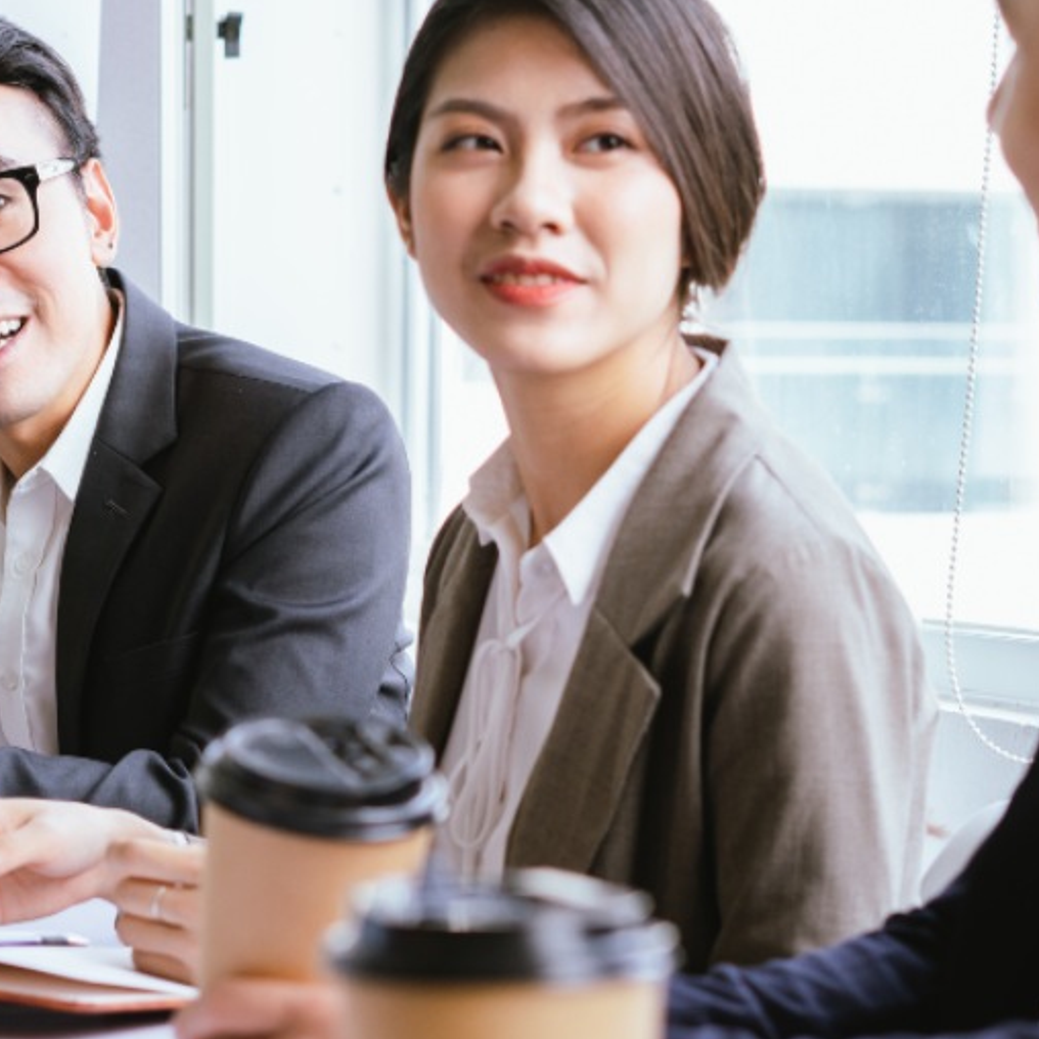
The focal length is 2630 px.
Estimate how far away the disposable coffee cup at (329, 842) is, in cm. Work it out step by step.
Edge pixels: (315, 717), (315, 981)
True span ≈ 8.7 cm
Span in the image = 981 − 717 = 264 px
Distance = focal length × true span ÷ span in the image = 2630 × 8.7 ÷ 264 = 86.7 cm
